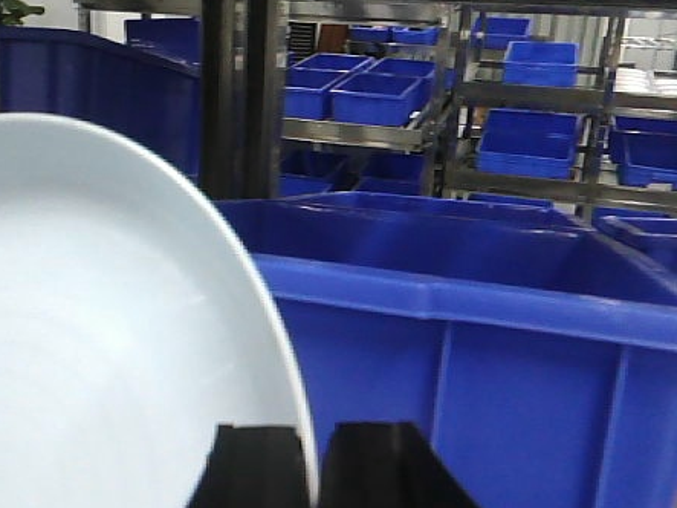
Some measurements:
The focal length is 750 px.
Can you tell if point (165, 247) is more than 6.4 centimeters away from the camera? Yes.
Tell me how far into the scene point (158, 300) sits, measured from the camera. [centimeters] 14.5 centimeters.
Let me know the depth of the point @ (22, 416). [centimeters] 15.3 centimeters.
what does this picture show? a close-up white rounded object in front of a large blue bin, with metal racks of blue bins in the background.
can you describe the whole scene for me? a smooth white rounded object fills the left side up close, with dark gripper tips at the bottom edge. behind it is a big blue plastic bin, and further back there are metal shelves holding lots of blue bins. it looks like a storage or work area.
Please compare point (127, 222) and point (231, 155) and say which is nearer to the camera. Point (127, 222).
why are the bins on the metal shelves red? they're not red, the bins on the shelves are blue.
